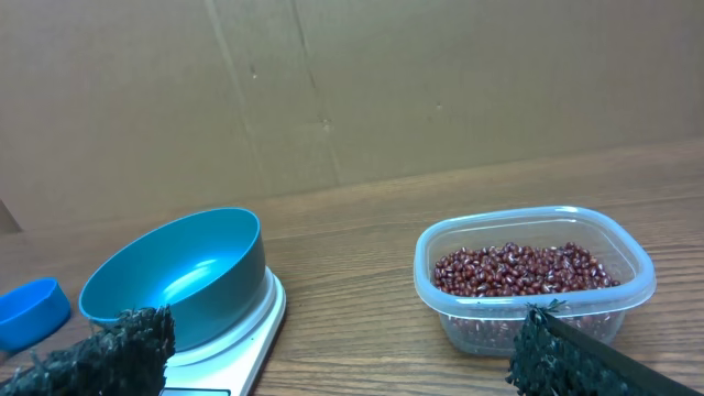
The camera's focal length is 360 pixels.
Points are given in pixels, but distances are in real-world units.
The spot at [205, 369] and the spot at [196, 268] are 0.13m apart.
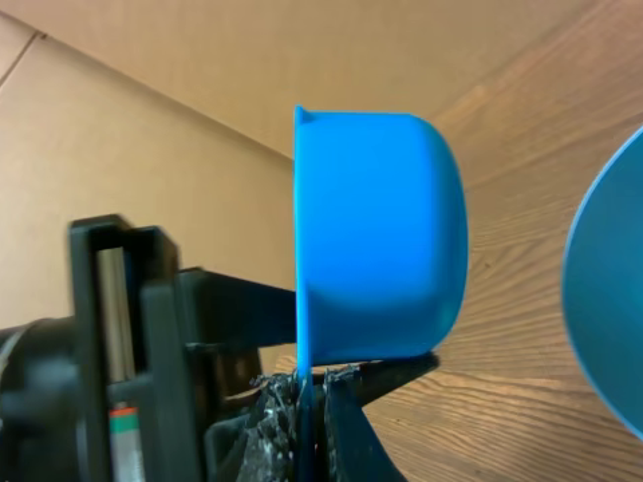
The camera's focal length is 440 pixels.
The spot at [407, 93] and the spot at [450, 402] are 0.42m apart.
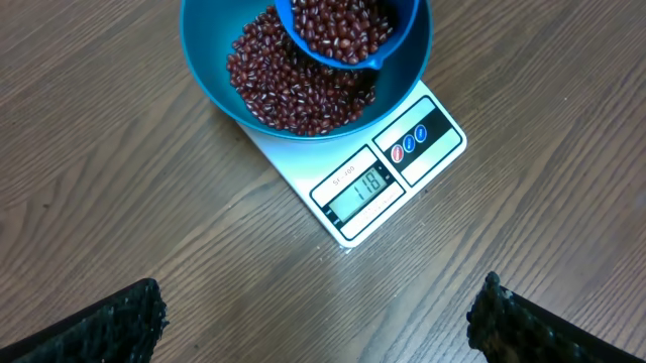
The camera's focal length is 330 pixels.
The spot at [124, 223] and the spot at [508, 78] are 0.39m apart.
